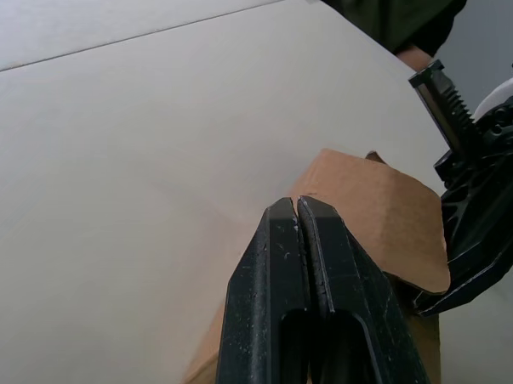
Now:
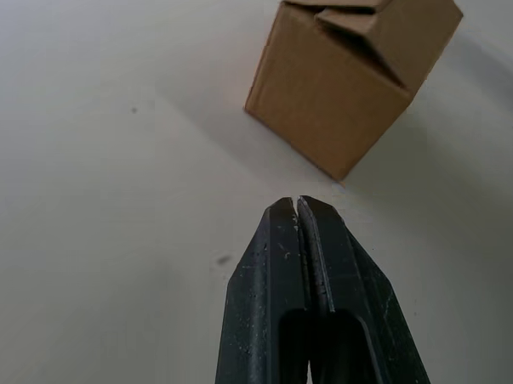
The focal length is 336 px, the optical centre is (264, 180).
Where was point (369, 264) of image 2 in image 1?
on the gripper
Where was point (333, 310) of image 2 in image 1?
on the gripper
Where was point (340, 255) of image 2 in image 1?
on the gripper
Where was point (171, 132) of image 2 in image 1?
out of view
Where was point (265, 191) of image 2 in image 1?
out of view
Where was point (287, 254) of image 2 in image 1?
on the gripper
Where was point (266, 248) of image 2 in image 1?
on the gripper
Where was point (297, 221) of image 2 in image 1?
on the gripper
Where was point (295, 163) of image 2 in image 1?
out of view
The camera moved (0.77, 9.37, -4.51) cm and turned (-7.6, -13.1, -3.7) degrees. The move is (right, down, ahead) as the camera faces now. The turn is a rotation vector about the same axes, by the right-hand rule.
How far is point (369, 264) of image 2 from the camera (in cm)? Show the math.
Same point in image 1: it moves with the camera, so can't triangulate
Estimated depth ≈ 6.7 cm
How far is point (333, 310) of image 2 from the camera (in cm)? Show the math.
Same point in image 1: it moves with the camera, so can't triangulate
Estimated depth ≈ 5.7 cm
